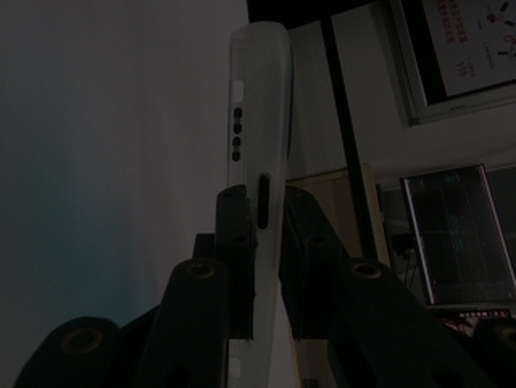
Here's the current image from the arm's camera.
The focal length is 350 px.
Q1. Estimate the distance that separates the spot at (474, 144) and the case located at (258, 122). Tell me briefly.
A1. About 1.52 m.

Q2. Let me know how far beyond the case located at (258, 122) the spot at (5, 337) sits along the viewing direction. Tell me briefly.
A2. The spot at (5, 337) sits 0.03 m further back.

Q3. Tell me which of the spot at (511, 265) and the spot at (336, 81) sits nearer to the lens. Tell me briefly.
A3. The spot at (336, 81), by the look of it.

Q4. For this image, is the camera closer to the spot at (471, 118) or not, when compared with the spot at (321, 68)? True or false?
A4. True

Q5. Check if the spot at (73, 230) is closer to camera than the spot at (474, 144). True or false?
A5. True

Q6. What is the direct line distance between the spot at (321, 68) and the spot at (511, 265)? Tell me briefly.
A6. My estimate is 1.20 m.

